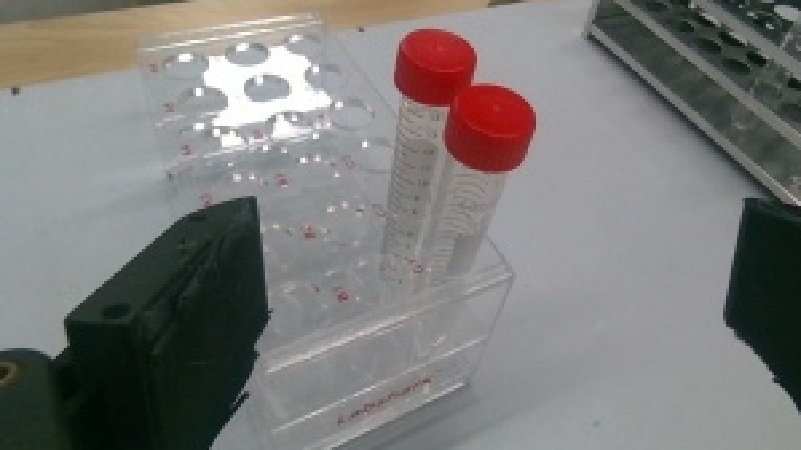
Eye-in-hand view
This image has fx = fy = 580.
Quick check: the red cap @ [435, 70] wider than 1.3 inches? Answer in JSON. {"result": false}
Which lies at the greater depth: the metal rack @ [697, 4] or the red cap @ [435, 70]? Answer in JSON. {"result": "metal rack"}
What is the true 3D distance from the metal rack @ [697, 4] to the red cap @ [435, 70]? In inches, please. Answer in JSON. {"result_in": 10.1}
